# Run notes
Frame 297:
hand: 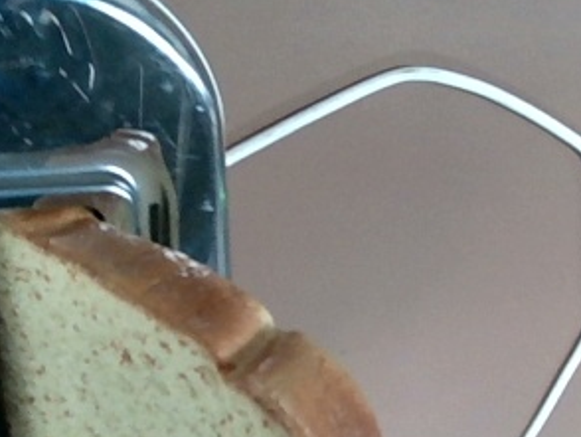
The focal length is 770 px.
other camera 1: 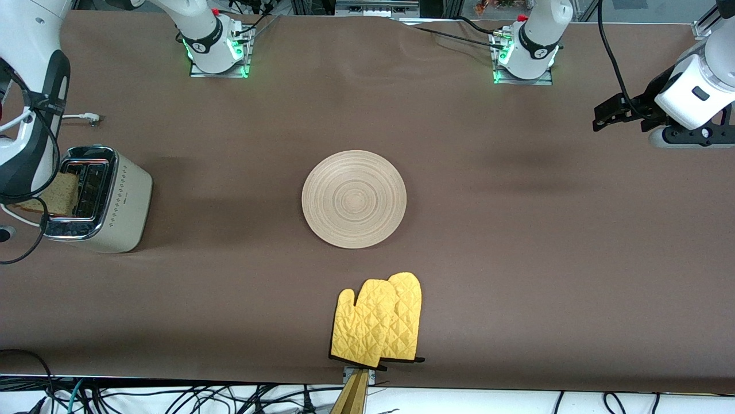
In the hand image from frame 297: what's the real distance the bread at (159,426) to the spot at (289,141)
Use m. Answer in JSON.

{"estimate_m": 0.266}

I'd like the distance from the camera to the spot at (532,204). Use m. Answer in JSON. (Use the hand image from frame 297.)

{"estimate_m": 0.486}

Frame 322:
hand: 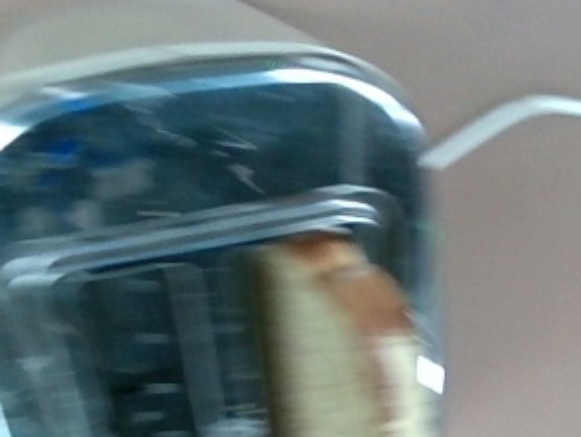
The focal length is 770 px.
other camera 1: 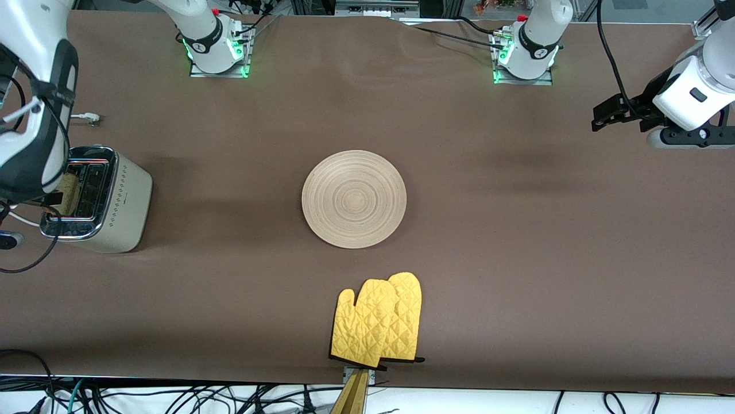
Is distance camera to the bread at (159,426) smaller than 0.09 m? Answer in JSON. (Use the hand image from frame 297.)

{"estimate": false}

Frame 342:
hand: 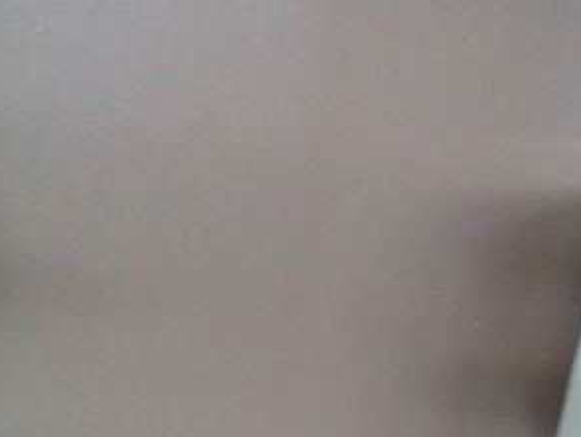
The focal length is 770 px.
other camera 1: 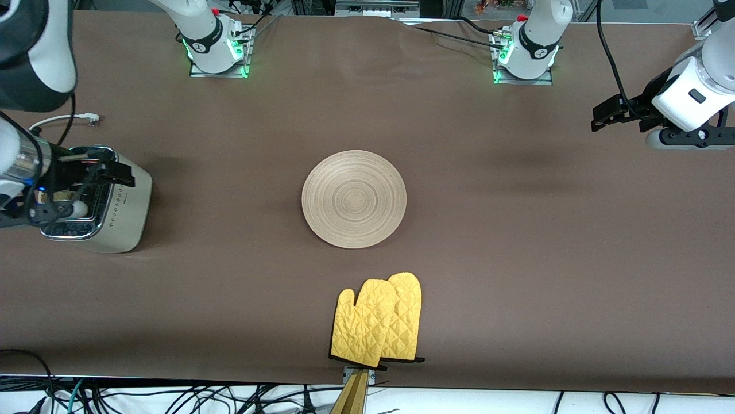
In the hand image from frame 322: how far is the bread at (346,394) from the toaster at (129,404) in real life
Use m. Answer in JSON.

{"estimate_m": 0.072}

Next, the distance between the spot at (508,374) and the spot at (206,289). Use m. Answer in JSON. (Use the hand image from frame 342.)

{"estimate_m": 0.219}

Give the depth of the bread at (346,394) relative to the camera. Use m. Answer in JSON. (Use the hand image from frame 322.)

{"estimate_m": 0.231}

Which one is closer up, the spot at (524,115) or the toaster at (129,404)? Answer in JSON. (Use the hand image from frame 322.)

{"estimate": "toaster at (129,404)"}

